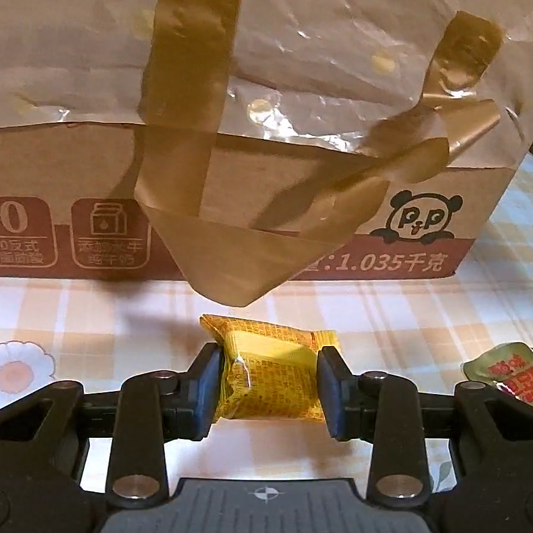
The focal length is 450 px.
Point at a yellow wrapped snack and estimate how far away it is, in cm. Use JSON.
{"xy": [267, 378], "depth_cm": 14.1}
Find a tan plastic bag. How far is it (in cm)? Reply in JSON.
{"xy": [336, 11], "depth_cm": 14.5}
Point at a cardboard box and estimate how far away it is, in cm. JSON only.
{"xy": [38, 178], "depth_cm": 16.9}
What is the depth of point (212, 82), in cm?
15.5
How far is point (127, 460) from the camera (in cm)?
6.6
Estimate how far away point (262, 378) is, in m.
0.140
